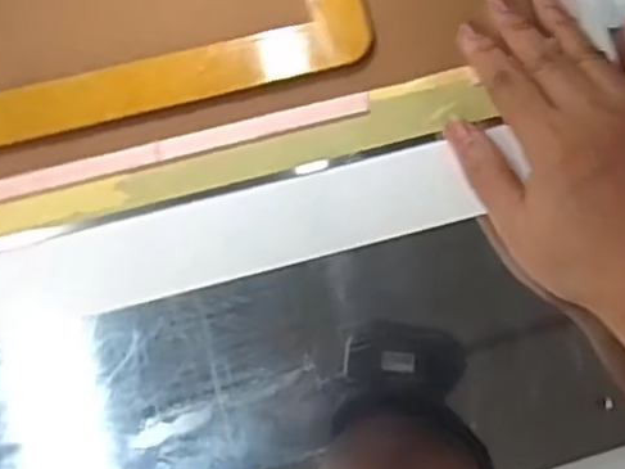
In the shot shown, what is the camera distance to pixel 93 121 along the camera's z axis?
0.408 metres

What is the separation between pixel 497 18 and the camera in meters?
0.398

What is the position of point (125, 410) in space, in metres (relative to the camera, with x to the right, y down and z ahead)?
(-0.081, 0.078, 0.396)

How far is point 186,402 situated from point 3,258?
0.346 feet

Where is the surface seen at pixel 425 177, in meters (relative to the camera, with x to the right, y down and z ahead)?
(0.054, -0.027, 0.396)

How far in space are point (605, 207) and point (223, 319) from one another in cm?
17.9

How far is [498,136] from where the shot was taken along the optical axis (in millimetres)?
393

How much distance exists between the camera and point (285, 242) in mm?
401

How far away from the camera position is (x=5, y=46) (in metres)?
0.435

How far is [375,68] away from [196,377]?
166 mm

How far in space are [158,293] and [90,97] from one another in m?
0.096

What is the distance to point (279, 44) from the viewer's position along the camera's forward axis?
40.7 cm

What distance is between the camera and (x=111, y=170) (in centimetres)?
41.0

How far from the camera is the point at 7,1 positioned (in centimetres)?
43.3

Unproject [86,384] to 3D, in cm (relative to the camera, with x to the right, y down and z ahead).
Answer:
(-9.8, 6.6, 39.9)

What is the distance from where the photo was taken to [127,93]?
40.7 centimetres

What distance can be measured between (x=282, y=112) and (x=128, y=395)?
0.480ft

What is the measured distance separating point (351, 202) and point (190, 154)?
78 millimetres
